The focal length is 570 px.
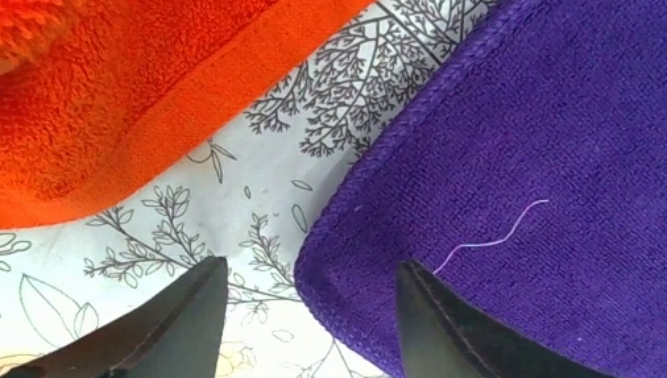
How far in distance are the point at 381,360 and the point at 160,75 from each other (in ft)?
0.34

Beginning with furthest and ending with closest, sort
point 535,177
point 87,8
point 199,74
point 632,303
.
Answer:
point 632,303, point 535,177, point 199,74, point 87,8

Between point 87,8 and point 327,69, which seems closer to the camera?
point 87,8

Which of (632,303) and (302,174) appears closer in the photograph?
(302,174)

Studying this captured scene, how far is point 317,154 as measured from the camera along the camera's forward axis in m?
0.15

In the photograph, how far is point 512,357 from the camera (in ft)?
0.27

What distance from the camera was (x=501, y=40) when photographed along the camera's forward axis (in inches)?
5.34

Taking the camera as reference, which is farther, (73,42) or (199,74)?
(199,74)

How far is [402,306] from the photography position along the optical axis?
0.451ft

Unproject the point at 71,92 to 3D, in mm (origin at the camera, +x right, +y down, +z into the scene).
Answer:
(-47, -17, 101)

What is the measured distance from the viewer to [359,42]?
0.14 m

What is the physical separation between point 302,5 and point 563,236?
4.01 inches

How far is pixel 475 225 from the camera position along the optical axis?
16.0 centimetres

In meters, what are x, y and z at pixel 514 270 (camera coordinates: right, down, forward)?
(0.054, 0.024, 0.169)

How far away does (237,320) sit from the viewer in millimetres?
161

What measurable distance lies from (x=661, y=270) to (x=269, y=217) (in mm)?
127

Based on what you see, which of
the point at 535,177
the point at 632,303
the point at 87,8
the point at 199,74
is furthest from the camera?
the point at 632,303

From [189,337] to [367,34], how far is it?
8.0 cm

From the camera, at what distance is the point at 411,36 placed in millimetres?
140

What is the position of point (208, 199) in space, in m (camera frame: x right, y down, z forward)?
(-0.032, 0.003, 0.145)

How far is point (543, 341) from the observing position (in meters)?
0.18

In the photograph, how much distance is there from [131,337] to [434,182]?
0.09 meters

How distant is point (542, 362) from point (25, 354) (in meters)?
0.14
